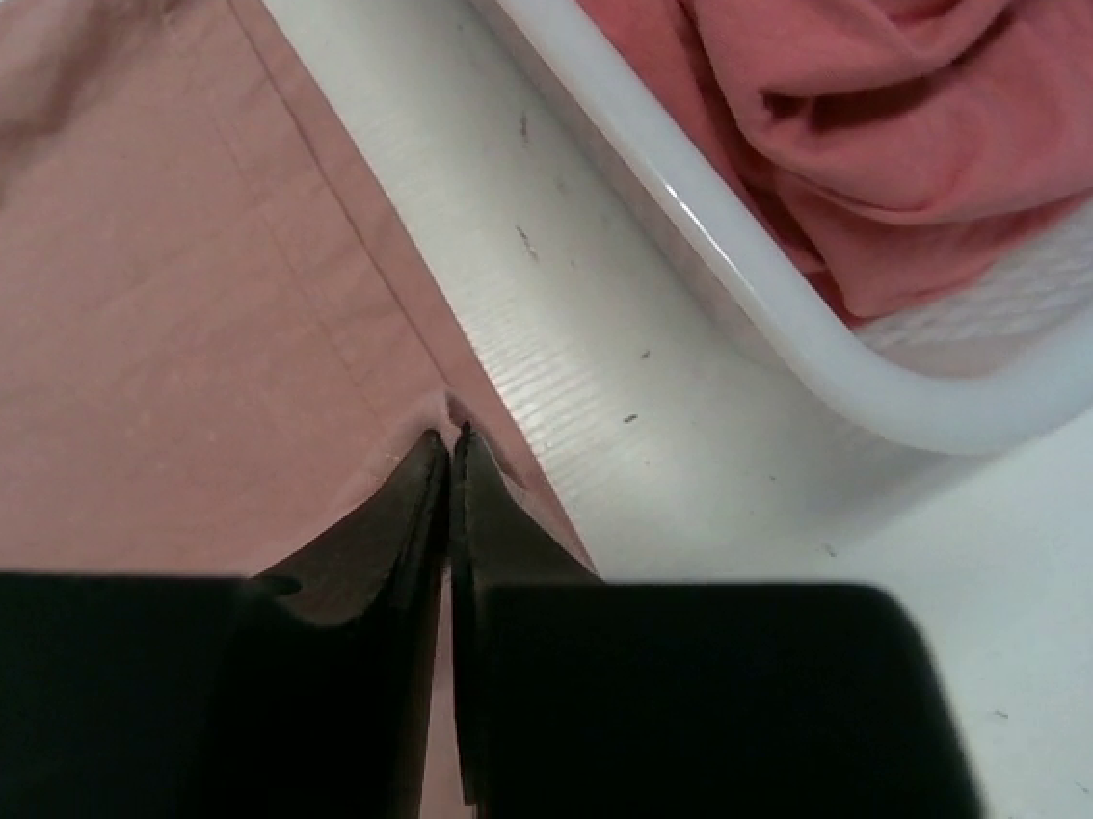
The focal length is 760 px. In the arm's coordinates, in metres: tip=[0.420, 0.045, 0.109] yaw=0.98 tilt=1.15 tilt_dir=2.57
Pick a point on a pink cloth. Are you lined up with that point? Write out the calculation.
Pink cloth: at (879, 58)
Where the gripper would land if lowered vertically: (476, 497)
Offset right in the picture ≈ 0.085 m
Offset up in the picture ≈ 0.075 m
Picture right, in the arm's axes = (cos(yaw), sin(yaw)) = (cos(0.98), sin(0.98)) = (0.557, 0.830)
Picture up, in the arm's axes = (-sin(yaw), cos(yaw)) = (-0.830, 0.557)
Move = offset right × picture right + offset up × picture up = 0.085 × (0.557, 0.830) + 0.075 × (-0.830, 0.557) = (-0.015, 0.112) m
Target = tip + move = (0.420, 0.045) + (-0.015, 0.112) = (0.405, 0.157) m
Length of the move = √((-0.015)² + 0.112²) = 0.113 m
Lined up (within 0.02 m)? 0.113 ≥ 0.02, so no
